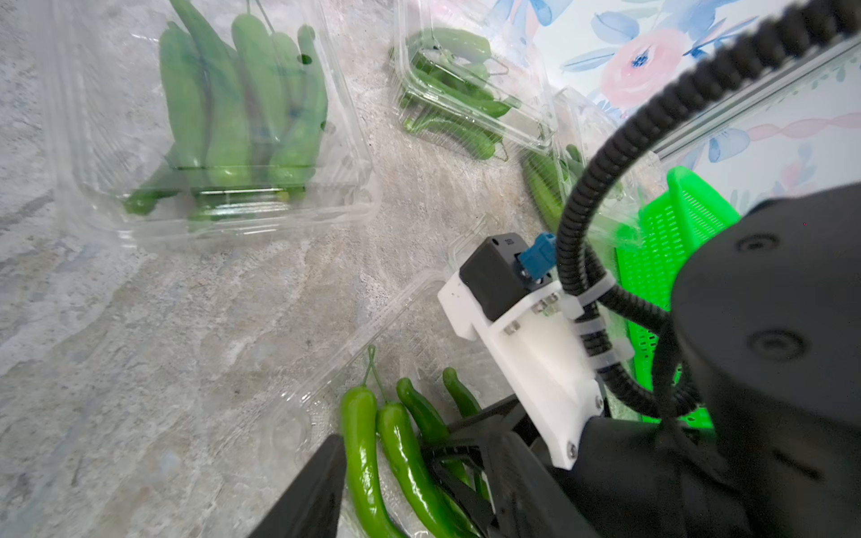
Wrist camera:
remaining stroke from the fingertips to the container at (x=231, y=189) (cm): 10.1
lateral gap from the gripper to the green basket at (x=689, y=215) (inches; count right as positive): +11.3
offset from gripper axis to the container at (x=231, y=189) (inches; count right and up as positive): -4.1, +2.1
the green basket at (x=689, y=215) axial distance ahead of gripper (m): 0.253
